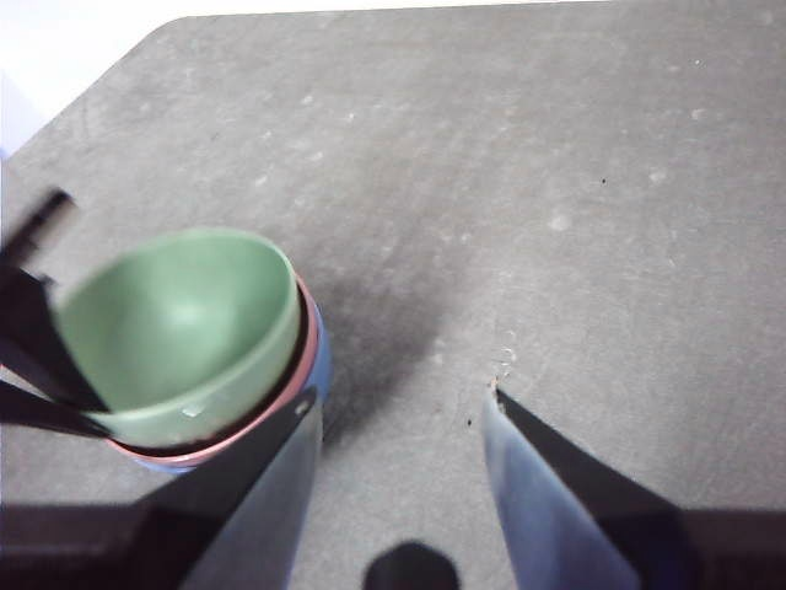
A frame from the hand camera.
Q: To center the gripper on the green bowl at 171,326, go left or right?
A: Left, judging by the image.
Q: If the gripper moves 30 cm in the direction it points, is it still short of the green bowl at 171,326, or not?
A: no
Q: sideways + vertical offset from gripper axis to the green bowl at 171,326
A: Shift 15.7 cm to the left and 8.6 cm down.
